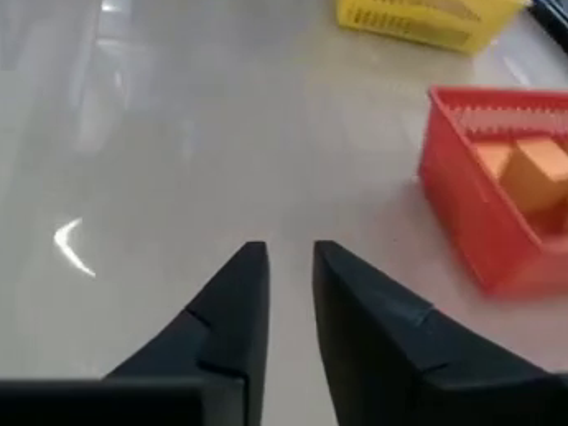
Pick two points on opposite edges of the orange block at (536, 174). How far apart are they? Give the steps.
Real span ≈ 3.8 cm
Opposite edges: (514, 152), (562, 200)
Apparent span = √((562 - 514)² + (200 - 152)²) = 68 px
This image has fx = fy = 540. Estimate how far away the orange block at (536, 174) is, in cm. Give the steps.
Distance = focal length · real span / apparent span = 540 · 3.8 / 68 = 30.2 cm
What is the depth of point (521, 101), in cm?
30.7
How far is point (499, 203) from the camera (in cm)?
23.9
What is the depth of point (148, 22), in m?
0.396
